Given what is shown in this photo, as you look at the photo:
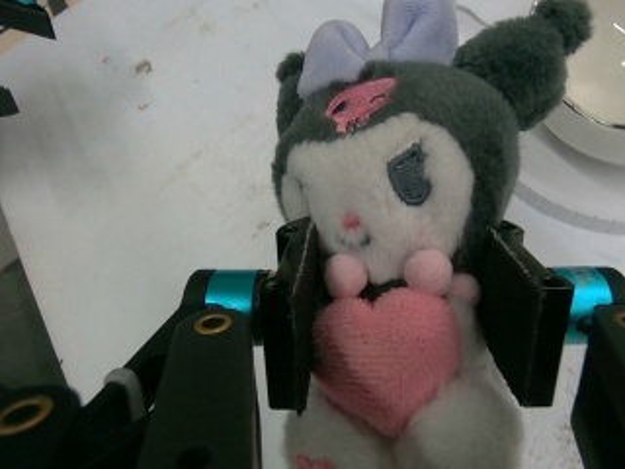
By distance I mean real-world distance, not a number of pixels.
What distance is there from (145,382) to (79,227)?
32.2 cm

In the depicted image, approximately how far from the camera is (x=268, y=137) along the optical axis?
340 millimetres

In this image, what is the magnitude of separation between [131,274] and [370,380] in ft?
0.899

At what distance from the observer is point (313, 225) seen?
9.4 cm

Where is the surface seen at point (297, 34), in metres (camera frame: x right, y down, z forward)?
(-0.013, -0.183, 0.390)

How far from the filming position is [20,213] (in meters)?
0.378

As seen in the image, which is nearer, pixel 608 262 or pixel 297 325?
pixel 297 325

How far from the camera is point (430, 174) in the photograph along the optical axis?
0.083 meters

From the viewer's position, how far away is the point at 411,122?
0.271 ft

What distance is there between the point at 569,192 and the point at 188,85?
0.328m

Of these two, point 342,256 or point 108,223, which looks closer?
point 342,256

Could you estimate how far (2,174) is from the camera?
40.9 cm

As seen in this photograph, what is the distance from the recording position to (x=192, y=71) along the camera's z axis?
40.5cm

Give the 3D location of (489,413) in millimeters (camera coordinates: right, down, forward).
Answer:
(33, 33, 75)

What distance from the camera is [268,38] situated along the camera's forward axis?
1.309ft

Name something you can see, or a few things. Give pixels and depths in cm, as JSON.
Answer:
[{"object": "plush toy", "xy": [397, 217], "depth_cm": 8.5}]

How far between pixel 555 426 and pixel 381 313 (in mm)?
170

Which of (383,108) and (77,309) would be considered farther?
(77,309)
